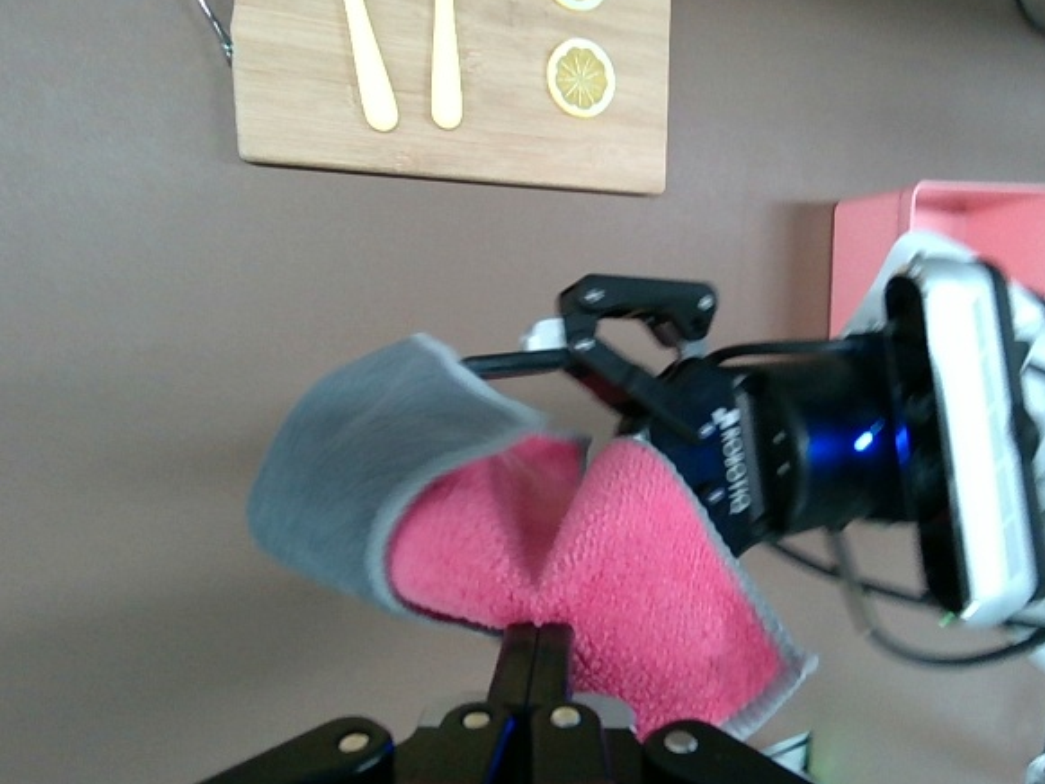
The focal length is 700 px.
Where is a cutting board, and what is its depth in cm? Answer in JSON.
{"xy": [297, 98], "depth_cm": 43.8}
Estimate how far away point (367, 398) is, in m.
0.191
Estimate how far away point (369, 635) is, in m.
0.565
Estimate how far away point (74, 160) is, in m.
0.414
